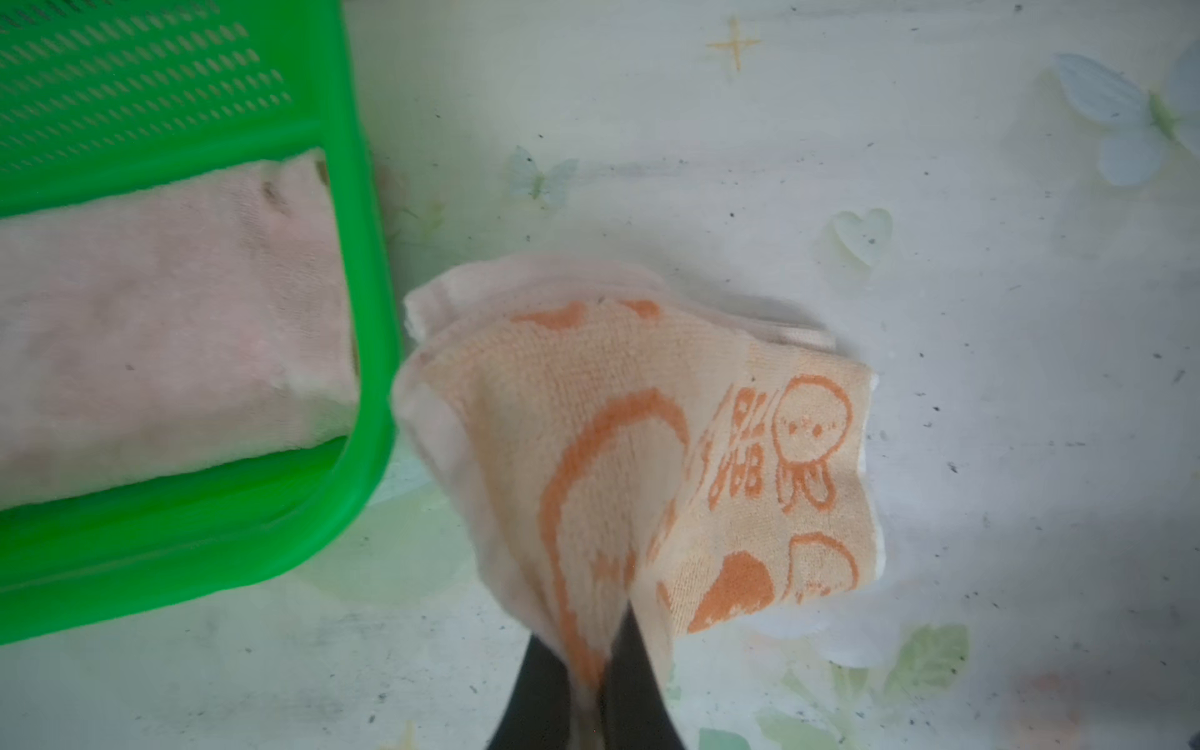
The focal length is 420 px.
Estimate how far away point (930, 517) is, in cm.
22.9
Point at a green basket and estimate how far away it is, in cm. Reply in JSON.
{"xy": [152, 92], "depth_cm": 22.9}
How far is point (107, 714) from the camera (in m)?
0.236
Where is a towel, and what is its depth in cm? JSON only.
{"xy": [177, 342], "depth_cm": 22.0}
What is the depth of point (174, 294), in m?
0.224
